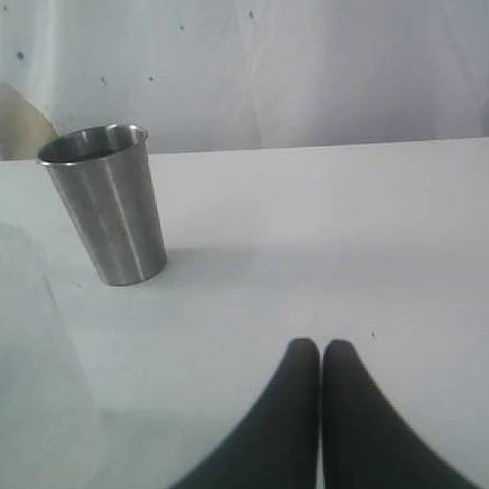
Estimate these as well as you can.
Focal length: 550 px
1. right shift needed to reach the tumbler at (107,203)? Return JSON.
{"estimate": false}
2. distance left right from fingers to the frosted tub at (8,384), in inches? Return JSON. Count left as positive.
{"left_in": 5.5}
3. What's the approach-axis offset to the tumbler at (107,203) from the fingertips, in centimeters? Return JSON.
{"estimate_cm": 28.1}
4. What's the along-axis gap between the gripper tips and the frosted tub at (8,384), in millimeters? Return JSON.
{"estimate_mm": 118}
